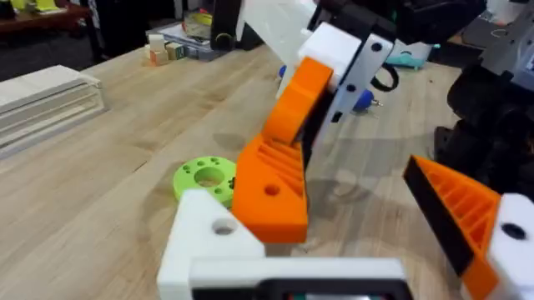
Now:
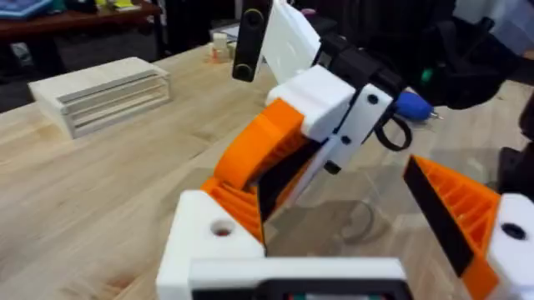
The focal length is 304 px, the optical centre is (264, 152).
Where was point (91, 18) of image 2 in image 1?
[9, 24]
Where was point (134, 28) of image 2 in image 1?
[64, 33]
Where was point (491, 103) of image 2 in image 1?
[423, 86]
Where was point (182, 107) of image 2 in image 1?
[119, 116]
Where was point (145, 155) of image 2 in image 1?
[81, 173]
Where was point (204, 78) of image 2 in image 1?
[142, 83]
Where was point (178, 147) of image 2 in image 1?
[119, 160]
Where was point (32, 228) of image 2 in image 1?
out of view
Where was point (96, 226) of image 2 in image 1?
[26, 261]
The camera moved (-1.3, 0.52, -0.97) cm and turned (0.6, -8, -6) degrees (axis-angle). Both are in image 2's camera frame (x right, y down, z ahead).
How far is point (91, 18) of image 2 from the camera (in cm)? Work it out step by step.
Same point in image 1: (9, 24)
Lens distortion: small
Corrected for the turn = (9, 24) rotated by (-0.6, 8, 6) degrees = (88, 18)
Shift in x = 88 − 91 = -3 px, too small to triangulate
Depth ≈ 126.0 cm
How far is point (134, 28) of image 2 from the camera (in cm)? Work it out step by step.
Same point in image 1: (64, 33)
Lens distortion: small
Corrected for the turn = (64, 33) rotated by (-0.6, 8, 6) degrees = (133, 29)
Shift in x = 133 − 134 = -1 px, too small to triangulate
Depth ≈ 347.8 cm
